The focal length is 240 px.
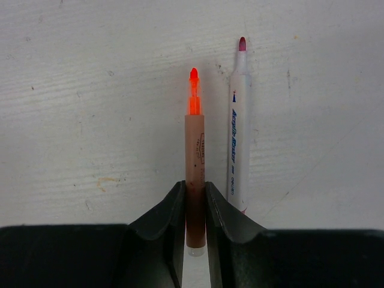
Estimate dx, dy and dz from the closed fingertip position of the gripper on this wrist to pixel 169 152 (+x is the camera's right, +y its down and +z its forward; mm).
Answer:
(-16, -15, 5)

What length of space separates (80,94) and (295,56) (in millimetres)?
132

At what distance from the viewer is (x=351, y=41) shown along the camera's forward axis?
0.138m

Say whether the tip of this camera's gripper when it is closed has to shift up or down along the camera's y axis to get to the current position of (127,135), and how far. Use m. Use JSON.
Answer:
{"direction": "up", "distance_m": 0.026}

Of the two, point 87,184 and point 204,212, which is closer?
point 204,212

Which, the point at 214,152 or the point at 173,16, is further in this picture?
the point at 214,152

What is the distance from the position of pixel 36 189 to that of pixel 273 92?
0.171 metres

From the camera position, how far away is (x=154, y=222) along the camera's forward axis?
83mm

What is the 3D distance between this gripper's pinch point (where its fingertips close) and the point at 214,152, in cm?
2.0

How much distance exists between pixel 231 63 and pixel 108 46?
0.240 ft

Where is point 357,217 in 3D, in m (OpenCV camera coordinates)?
(0.118, 0.051, 0.170)

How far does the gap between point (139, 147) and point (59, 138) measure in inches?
2.07

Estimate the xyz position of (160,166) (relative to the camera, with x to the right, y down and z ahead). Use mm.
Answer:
(-24, 12, 157)

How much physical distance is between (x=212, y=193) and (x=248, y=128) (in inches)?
1.96

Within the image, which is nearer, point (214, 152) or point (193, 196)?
point (193, 196)

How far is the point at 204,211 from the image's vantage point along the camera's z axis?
135 mm

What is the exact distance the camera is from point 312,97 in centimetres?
14.7

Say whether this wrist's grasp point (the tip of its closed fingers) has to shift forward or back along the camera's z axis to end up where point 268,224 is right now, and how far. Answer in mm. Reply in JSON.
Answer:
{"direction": "forward", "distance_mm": 21}

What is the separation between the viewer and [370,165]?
0.159m

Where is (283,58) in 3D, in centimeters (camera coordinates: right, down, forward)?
(5.2, -5.3, 14.0)

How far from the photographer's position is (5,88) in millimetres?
143

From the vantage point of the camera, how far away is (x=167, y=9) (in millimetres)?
132

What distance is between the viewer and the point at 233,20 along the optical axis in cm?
13.4

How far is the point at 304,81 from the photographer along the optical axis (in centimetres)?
14.4

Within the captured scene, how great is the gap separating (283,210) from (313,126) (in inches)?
2.45
